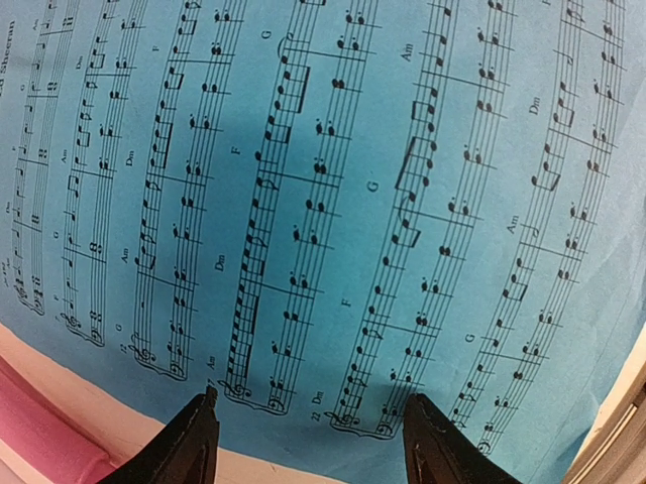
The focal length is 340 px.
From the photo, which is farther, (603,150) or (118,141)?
(118,141)

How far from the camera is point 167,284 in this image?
0.098 m

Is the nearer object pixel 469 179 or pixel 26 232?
pixel 469 179

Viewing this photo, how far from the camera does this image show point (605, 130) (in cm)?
6.7

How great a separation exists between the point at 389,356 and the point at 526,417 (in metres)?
0.054

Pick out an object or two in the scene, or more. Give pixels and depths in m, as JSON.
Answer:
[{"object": "top page", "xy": [334, 182], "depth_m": 0.084}]

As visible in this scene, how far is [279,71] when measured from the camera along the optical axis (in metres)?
0.081

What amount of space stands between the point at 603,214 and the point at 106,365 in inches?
6.89

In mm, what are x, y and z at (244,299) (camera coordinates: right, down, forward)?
(-19, 18, 94)

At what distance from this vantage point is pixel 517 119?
0.236ft

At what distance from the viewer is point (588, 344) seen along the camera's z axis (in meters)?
0.077

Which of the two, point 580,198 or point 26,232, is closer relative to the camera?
point 580,198

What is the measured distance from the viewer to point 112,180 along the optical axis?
96mm

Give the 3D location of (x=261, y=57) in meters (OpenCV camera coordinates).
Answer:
(-0.014, -0.047, 0.081)

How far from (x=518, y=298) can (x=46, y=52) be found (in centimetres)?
18.3

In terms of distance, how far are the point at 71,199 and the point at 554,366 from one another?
168mm

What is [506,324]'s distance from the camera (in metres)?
0.082

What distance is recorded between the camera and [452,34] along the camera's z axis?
2.80 inches
